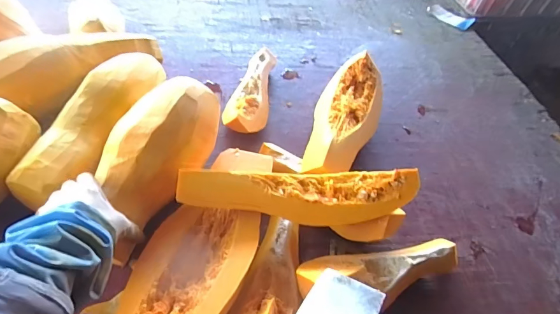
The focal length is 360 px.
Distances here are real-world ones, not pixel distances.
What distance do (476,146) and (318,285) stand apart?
21.51 inches

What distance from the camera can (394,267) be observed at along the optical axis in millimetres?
551

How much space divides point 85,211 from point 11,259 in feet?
0.310

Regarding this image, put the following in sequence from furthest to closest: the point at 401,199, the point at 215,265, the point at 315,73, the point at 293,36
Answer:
the point at 293,36 → the point at 315,73 → the point at 401,199 → the point at 215,265

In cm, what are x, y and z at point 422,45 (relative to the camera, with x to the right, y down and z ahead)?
(39.6, -31.1, 102.2)

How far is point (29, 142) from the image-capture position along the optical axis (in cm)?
55.1

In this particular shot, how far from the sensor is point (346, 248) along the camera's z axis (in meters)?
0.593

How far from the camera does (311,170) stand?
596 millimetres

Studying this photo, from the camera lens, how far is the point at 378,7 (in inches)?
45.23

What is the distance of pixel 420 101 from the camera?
33.97 inches

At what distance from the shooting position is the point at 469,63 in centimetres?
98.2

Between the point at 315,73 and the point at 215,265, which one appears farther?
the point at 315,73

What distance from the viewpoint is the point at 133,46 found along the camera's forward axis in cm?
74.7

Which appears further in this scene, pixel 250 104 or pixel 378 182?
pixel 250 104

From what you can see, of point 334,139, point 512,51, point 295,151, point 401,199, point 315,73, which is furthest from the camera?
point 512,51

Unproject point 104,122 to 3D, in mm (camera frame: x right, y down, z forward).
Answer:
(-291, -57, 590)

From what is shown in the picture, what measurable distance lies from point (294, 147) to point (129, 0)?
2.252 feet

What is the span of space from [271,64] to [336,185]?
40.8 centimetres

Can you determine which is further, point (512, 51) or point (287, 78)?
point (512, 51)

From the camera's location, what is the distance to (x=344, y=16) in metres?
1.088

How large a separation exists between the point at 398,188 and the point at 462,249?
0.636 feet

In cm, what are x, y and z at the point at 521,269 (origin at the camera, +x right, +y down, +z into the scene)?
(39.3, 18.3, 60.3)

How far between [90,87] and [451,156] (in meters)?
0.705
